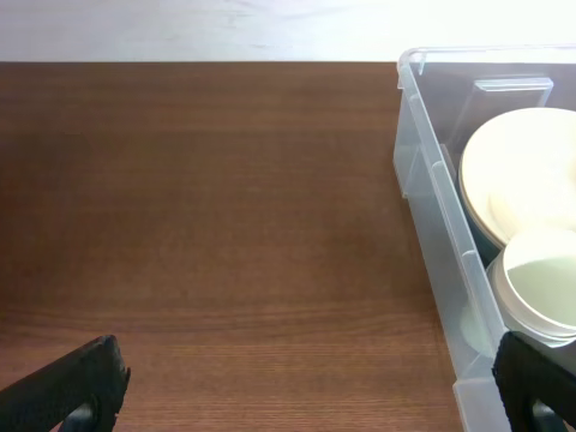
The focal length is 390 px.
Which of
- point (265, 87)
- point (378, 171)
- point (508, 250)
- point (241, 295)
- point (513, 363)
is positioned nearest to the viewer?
point (513, 363)

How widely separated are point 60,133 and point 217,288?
12.44 inches

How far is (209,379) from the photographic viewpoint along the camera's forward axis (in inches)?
13.71

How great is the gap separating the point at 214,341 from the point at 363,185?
241 mm

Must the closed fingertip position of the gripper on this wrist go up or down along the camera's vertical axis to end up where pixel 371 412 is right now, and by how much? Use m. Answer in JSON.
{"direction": "down", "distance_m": 0.134}

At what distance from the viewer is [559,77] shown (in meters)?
0.408

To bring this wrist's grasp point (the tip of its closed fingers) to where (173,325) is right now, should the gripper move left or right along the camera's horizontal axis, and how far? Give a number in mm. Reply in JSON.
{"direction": "left", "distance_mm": 114}

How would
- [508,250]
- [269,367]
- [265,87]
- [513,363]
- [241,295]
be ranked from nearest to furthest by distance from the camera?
[513,363] → [508,250] → [269,367] → [241,295] → [265,87]

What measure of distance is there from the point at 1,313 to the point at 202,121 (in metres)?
0.307

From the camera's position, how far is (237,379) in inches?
13.67

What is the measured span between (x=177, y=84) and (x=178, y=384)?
414 millimetres

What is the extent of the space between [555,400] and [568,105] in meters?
0.487

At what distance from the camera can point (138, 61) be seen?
610 mm

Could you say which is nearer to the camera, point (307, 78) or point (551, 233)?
point (551, 233)

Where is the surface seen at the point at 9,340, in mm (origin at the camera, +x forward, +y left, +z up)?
(375, 257, -115)

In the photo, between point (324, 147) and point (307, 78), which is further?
point (307, 78)

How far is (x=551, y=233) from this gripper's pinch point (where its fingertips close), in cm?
25.4

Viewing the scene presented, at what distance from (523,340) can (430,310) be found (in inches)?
12.35

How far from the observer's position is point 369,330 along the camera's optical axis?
14.45 inches

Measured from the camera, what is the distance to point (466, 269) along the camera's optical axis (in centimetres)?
25.9

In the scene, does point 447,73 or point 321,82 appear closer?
point 447,73

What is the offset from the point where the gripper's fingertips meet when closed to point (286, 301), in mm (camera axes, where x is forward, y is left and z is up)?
(292, 7, -51)

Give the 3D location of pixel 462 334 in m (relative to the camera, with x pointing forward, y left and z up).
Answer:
(0.289, -0.134, -0.091)

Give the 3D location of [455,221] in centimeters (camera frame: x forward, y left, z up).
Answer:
(27.8, -12.3, -0.4)

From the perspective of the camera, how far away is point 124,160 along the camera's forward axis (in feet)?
1.632

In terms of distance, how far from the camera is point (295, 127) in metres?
0.523

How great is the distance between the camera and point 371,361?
351 mm
